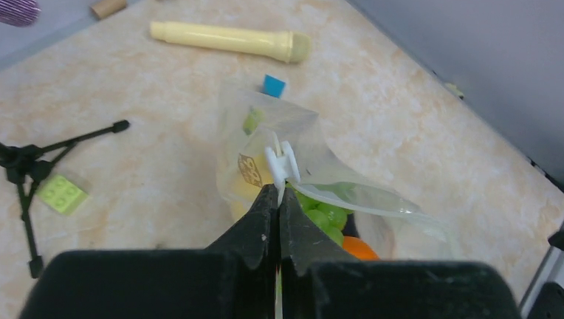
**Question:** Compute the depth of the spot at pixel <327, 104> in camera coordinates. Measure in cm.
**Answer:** 49.2 centimetres.

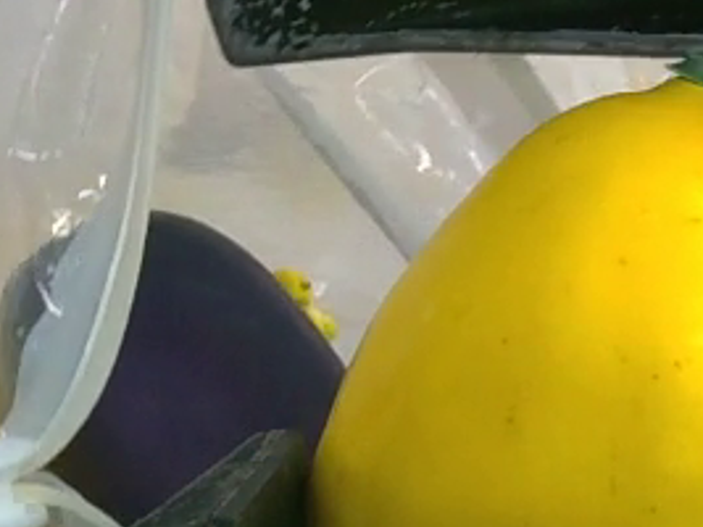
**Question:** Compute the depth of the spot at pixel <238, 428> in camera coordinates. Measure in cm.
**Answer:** 26.0 centimetres.

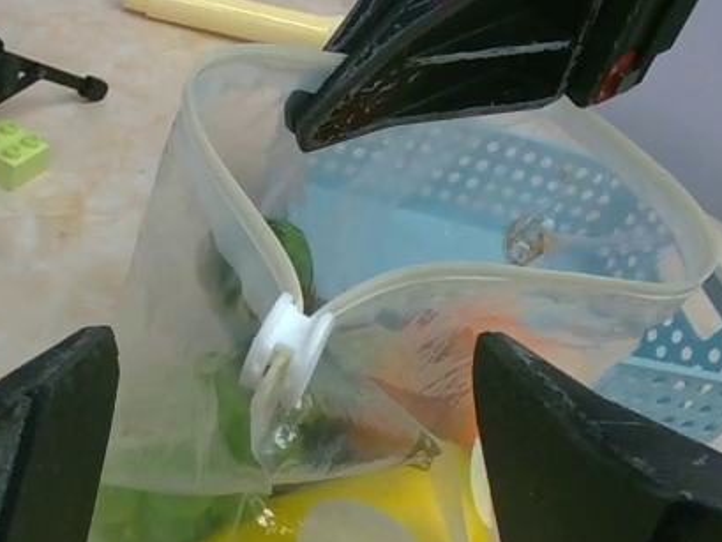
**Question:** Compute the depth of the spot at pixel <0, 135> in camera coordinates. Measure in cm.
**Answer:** 43.0 centimetres.

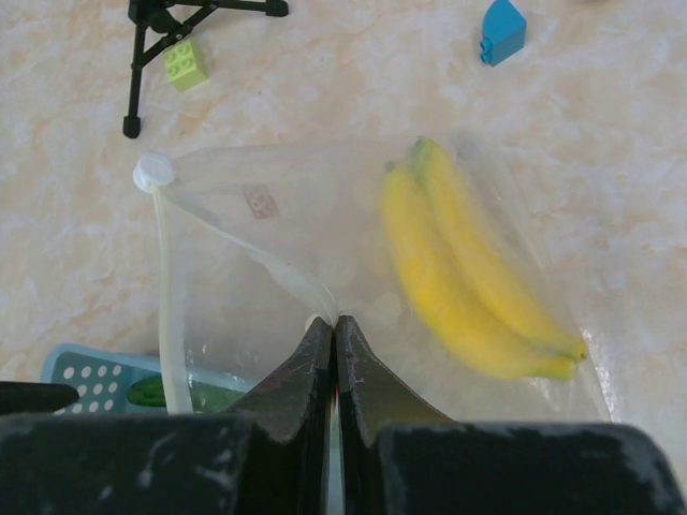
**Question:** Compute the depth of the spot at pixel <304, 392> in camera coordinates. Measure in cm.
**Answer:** 8.6 centimetres.

